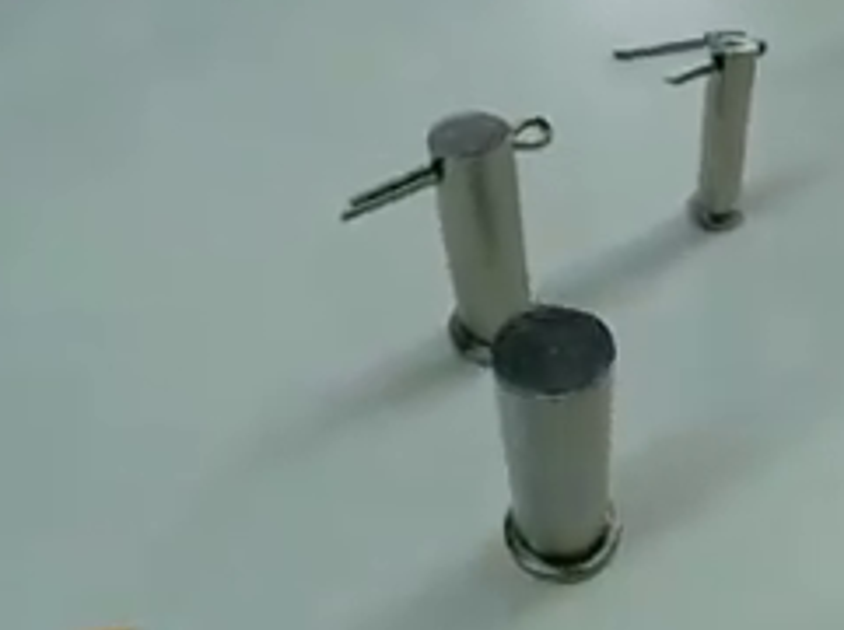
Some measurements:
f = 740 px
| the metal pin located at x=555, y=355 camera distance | 0.115 m |
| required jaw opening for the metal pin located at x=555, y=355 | 0.018 m |
